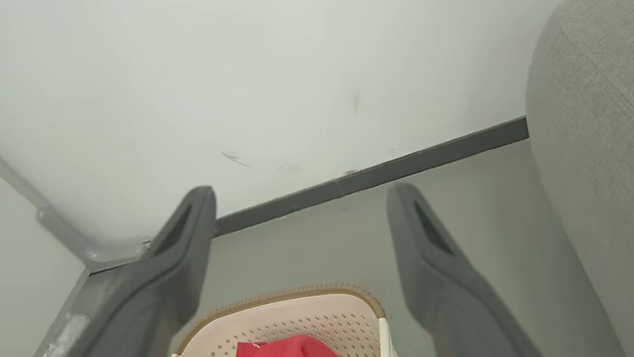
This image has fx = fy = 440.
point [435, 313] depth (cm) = 8.0
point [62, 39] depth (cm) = 66.8
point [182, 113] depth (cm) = 75.4
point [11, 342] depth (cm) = 74.4
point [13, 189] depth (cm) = 83.9
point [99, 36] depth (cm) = 66.5
